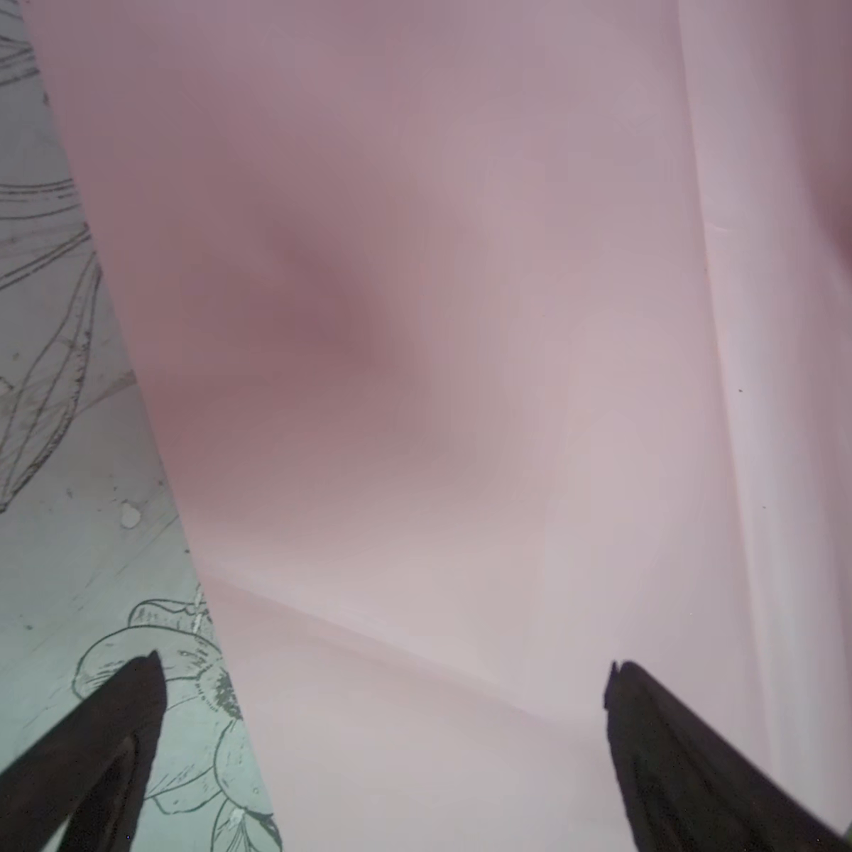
[INFO] the pink paper @ x=520, y=264 vertical displacement from gripper boresight, wrist camera: up by 53 mm
[INFO] required lateral move for the pink paper @ x=520, y=264: right
[INFO] TCP approach offset of the pink paper @ x=520, y=264: 130 mm
